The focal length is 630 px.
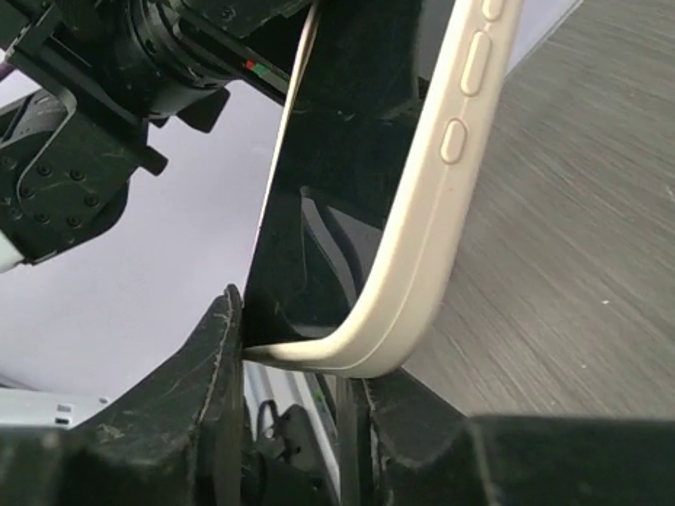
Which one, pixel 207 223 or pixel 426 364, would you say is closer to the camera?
pixel 426 364

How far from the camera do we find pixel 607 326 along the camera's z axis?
0.404 metres

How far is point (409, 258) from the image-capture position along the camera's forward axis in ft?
0.316

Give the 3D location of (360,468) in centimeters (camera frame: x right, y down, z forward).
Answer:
(0.4, 3.5, 10.2)

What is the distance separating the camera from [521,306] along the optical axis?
0.462 m

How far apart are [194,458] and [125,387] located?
763mm

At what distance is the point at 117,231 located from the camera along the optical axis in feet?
2.194

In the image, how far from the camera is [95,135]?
0.258 metres

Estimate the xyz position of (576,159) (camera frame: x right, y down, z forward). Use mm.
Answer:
(186, -73, 499)

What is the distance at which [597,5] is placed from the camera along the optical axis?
580 millimetres

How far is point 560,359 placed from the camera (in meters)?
0.415

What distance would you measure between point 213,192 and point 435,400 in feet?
2.017

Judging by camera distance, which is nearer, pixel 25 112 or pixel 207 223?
pixel 25 112

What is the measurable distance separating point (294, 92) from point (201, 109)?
0.492ft

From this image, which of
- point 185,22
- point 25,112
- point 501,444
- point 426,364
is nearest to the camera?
point 501,444

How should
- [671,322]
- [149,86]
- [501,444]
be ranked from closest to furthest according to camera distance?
[501,444], [149,86], [671,322]

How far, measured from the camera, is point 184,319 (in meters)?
0.753

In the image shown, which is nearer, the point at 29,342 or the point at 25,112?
the point at 25,112

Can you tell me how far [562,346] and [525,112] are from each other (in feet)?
0.792

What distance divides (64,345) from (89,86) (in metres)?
0.541

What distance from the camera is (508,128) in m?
0.577

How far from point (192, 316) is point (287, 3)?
0.630m

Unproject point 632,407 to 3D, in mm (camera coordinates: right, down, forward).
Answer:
(169, 89, 367)
